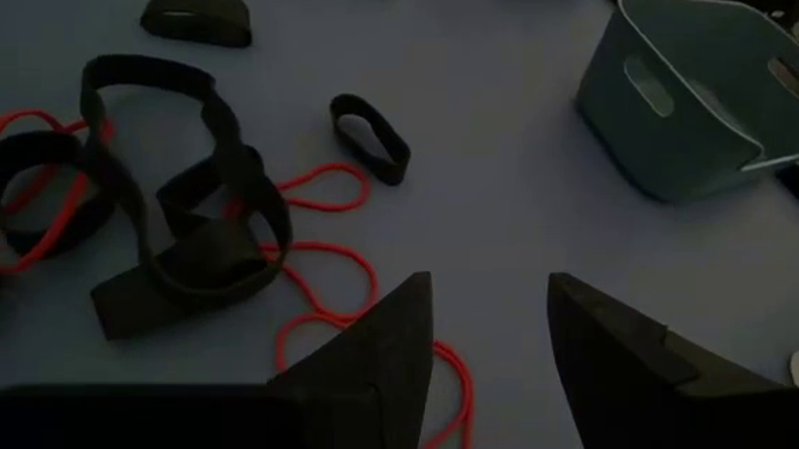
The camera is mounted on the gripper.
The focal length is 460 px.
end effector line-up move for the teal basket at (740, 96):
25.2cm right; 0.8cm up
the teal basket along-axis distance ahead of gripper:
33.3cm
